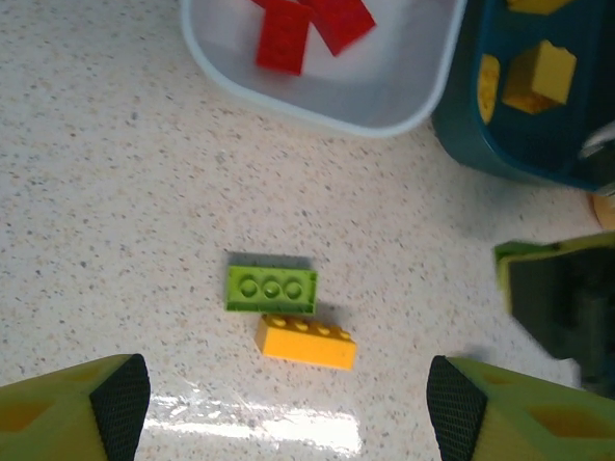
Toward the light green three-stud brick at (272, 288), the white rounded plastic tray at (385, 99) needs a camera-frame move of 8.5 cm to the left, 14.0 cm down and 2.1 cm back.
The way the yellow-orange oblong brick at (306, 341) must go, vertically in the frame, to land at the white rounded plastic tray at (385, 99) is up.
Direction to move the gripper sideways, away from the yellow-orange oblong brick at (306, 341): left.
